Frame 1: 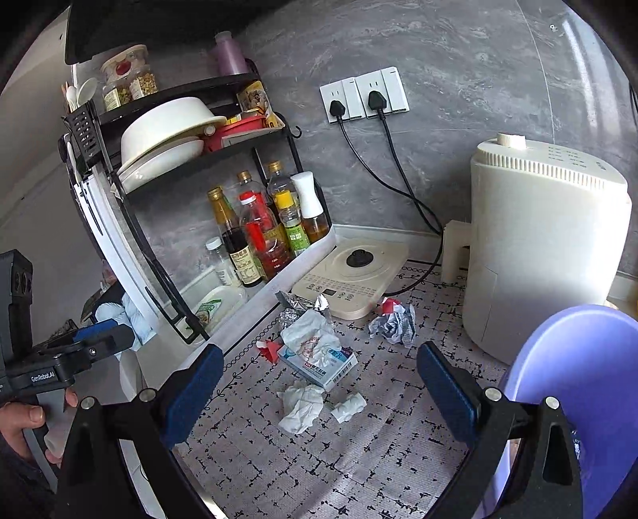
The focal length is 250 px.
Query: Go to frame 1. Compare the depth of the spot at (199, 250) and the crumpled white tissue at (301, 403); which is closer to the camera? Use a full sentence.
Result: The nearer to the camera, of the spot at (199, 250) and the crumpled white tissue at (301, 403), is the crumpled white tissue at (301, 403).
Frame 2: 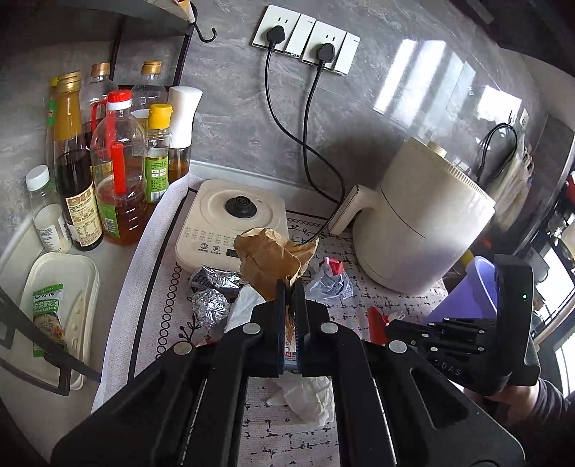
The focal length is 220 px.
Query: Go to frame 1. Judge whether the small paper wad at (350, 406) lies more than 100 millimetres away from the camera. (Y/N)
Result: Y
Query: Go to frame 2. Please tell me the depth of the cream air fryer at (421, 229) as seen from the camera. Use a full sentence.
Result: The z-distance from the camera to the cream air fryer at (421, 229) is 300 millimetres.
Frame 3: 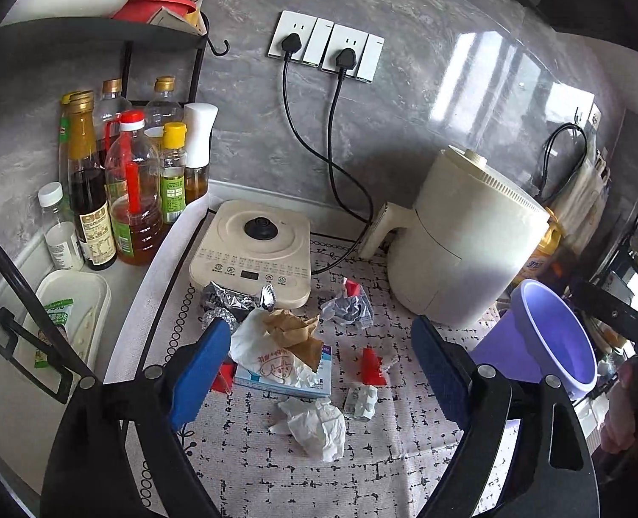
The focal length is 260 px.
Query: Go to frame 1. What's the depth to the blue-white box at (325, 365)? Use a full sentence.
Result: The distance from the camera to the blue-white box at (325, 365) is 311 millimetres.
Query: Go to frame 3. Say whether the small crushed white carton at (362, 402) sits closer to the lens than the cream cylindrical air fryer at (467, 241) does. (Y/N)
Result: Y
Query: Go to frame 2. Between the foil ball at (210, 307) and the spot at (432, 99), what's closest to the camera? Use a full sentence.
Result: When the foil ball at (210, 307) and the spot at (432, 99) are compared by distance to the camera, the closer is the foil ball at (210, 307).
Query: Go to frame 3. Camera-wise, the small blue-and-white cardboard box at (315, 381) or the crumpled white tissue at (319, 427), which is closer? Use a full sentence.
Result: Measured from the camera, the closer of the small blue-and-white cardboard box at (315, 381) and the crumpled white tissue at (319, 427) is the crumpled white tissue.
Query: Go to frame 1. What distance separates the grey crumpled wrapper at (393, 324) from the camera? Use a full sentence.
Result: The grey crumpled wrapper at (393, 324) lies at roughly 315 millimetres from the camera.
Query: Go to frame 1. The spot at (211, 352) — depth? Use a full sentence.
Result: The spot at (211, 352) appears at a camera distance of 97 millimetres.
